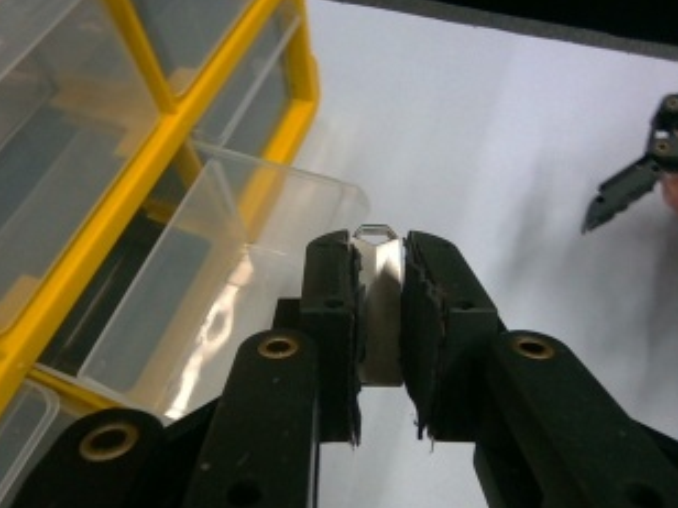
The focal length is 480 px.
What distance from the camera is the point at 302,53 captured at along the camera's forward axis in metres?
0.315

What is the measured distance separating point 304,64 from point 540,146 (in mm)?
177

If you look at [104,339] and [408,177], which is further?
[408,177]

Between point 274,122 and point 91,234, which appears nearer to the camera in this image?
point 91,234

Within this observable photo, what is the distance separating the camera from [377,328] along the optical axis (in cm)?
9.4

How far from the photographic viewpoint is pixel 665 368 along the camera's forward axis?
26.5cm

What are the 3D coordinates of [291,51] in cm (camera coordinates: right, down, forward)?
(-3.1, -13.3, 31.3)

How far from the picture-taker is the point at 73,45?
0.158 metres

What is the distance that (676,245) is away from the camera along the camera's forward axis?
11.88 inches

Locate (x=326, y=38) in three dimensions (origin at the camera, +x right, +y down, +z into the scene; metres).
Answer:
(-0.011, -0.190, 0.421)

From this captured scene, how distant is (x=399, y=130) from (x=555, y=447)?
0.330 metres

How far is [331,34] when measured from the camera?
0.423 meters

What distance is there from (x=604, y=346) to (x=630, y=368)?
0.056 feet

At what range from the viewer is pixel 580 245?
0.306 m

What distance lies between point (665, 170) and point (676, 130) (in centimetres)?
2.0

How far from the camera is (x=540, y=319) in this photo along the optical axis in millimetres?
282

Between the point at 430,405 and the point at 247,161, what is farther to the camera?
the point at 247,161
